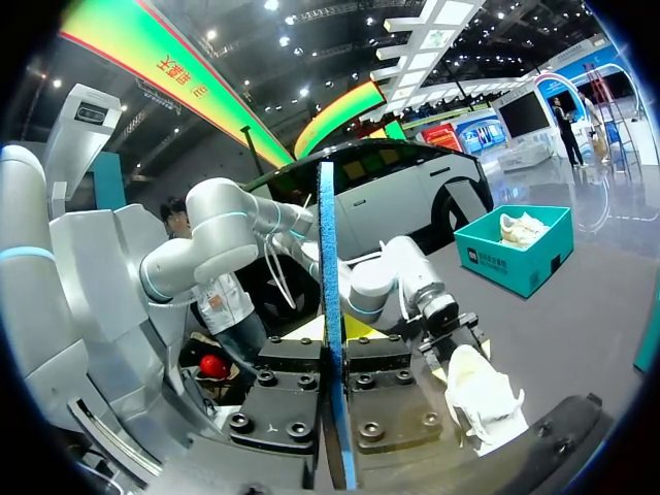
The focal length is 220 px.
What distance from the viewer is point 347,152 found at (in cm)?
263.0

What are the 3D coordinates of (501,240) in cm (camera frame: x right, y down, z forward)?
(70.7, 1.1, 71.3)

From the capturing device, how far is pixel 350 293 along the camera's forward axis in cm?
50.6

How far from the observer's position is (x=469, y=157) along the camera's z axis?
253.4 centimetres

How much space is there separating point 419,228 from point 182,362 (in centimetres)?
300.9

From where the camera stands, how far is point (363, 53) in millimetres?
4287

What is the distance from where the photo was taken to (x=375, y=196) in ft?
8.574

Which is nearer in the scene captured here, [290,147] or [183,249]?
[183,249]

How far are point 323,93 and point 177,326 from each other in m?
6.703

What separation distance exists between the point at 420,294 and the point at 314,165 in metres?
2.493

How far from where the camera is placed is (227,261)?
0.370 m

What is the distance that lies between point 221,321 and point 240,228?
1.153m

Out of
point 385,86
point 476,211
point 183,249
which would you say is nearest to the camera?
point 183,249

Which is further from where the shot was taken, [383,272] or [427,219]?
[427,219]

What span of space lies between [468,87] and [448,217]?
6509mm

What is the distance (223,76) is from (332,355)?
5696 mm

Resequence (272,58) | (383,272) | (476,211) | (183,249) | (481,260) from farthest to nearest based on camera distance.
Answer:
(272,58) → (476,211) → (481,260) → (383,272) → (183,249)

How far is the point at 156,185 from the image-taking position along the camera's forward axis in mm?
4858

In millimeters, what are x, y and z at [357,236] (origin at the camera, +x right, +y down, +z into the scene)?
(308, -19, 2687)

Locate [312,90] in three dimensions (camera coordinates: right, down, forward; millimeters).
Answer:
(-547, -4172, 5137)

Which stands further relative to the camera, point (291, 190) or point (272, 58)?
point (272, 58)

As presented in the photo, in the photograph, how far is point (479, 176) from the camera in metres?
2.561

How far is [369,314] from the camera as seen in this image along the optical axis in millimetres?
511
